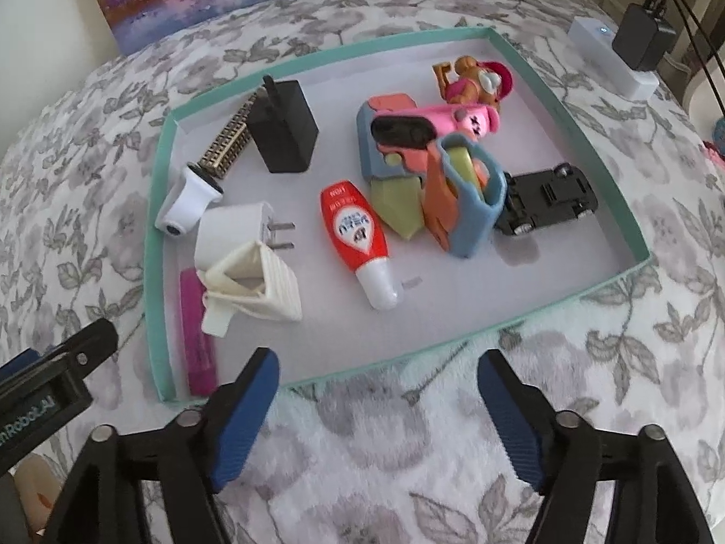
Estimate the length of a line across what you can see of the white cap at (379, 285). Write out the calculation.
Physical size ≈ 2.6 cm
Endpoints: (369, 261), (390, 308)
Size in pixels = sqrt((390 - 369)^2 + (308 - 261)^2) = 51 px
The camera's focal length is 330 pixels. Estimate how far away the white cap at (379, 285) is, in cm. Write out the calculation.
Distance from the camera = focal length * physical size / size in pixels = 330 * 2.6 / 51 = 16.8 cm
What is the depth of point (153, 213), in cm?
18.9
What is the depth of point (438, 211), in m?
0.162
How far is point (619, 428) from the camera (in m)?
0.141
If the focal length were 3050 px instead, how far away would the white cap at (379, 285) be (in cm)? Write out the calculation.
Distance from the camera = focal length * physical size / size in pixels = 3050 * 2.6 / 51 = 155.5 cm
